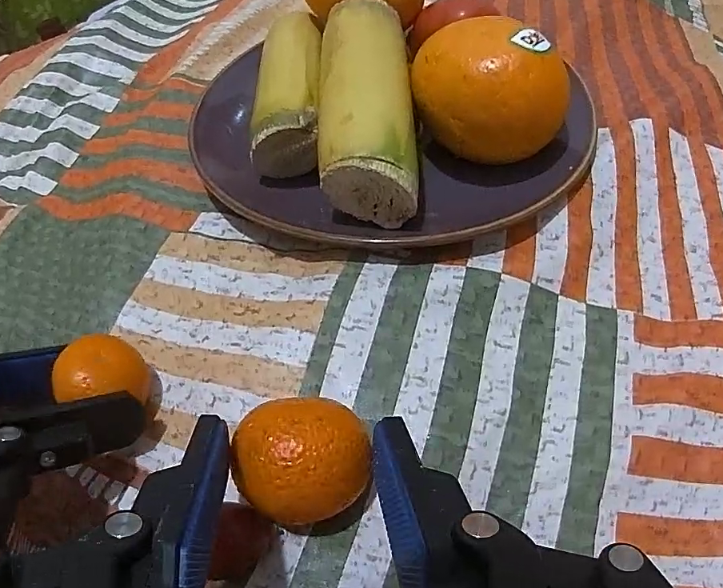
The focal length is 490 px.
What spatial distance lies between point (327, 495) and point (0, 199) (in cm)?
26.5

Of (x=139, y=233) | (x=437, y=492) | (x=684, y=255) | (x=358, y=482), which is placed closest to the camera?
(x=437, y=492)

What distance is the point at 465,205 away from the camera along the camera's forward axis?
0.186 meters

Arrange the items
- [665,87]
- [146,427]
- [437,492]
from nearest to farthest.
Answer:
1. [437,492]
2. [146,427]
3. [665,87]

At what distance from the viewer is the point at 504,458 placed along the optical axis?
0.140m

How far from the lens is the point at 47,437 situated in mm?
109

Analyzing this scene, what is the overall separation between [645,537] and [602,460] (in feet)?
0.097

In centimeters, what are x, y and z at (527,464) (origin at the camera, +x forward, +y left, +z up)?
(13.8, -5.2, -5.1)

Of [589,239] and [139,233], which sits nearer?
[589,239]

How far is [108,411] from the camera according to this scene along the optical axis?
0.425 feet

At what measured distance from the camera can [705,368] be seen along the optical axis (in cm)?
14.5

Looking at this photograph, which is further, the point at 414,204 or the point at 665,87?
the point at 665,87

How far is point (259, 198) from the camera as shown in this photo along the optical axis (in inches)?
7.83

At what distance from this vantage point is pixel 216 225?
0.671 feet

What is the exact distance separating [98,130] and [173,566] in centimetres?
28.6

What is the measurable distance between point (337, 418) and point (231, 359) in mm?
57

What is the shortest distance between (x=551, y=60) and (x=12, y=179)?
31.2 cm

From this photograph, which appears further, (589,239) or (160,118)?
(160,118)

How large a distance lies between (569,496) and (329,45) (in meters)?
0.192

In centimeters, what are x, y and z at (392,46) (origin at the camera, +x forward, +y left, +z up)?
(18.9, -1.5, 10.3)

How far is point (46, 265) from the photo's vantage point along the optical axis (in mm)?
204

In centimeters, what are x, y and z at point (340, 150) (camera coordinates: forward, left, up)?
(16.3, 0.6, 4.9)

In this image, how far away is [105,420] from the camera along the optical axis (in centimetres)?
12.9
